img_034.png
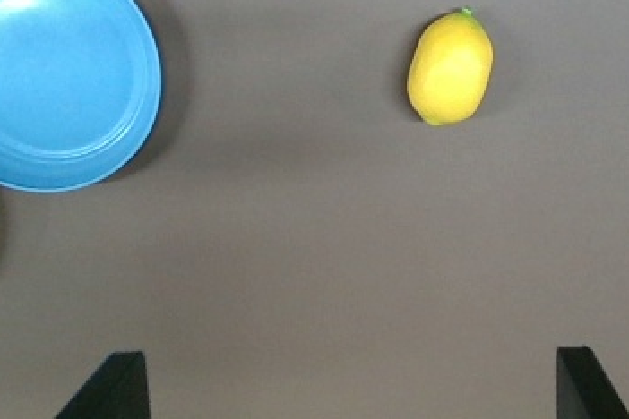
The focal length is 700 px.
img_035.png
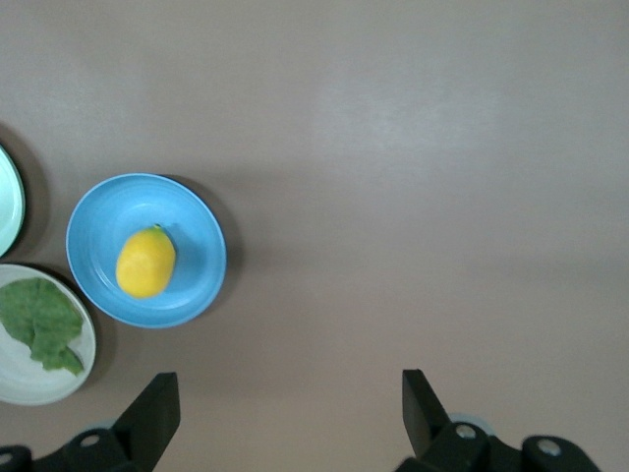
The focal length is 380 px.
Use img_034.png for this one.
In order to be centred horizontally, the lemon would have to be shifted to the left.
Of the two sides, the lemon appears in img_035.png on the left.
